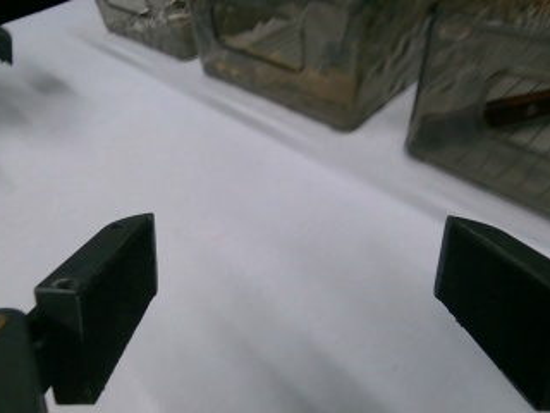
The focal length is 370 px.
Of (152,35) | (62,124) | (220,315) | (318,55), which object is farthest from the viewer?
(152,35)

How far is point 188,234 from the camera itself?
0.187 metres

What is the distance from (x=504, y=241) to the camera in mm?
82

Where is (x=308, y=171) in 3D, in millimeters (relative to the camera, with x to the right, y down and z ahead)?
(18, -20, 209)

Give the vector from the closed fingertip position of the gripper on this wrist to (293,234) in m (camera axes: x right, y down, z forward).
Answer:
(0.004, 0.007, 0.067)

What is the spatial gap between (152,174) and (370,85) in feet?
0.465

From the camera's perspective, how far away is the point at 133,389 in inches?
5.44

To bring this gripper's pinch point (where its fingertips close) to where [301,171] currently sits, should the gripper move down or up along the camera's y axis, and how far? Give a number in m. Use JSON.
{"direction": "up", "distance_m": 0.026}

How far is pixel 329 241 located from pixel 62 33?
1.351 ft

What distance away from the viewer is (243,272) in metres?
0.168

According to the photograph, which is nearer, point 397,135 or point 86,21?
point 397,135

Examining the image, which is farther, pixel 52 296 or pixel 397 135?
pixel 397 135

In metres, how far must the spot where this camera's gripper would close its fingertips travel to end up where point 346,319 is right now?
0.057

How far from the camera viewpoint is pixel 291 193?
199mm

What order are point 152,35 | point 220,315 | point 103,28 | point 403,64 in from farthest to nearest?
point 103,28 → point 152,35 → point 403,64 → point 220,315

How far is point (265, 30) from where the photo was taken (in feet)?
0.738

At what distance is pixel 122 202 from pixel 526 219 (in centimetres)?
20.3

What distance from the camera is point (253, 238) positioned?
18.1cm

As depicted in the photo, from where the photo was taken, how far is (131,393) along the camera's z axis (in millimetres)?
137

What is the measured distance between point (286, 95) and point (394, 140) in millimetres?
76

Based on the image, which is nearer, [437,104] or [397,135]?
[437,104]

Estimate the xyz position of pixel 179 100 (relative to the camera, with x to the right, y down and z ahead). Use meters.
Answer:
(-0.072, -0.079, 0.278)

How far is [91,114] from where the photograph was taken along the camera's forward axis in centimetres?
28.1

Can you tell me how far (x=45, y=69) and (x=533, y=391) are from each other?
421mm

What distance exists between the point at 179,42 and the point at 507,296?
1.027 feet

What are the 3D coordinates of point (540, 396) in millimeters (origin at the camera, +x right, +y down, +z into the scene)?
(49, 35, 70)

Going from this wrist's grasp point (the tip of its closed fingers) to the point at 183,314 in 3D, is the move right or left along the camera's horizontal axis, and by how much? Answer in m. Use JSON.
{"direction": "left", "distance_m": 0.043}
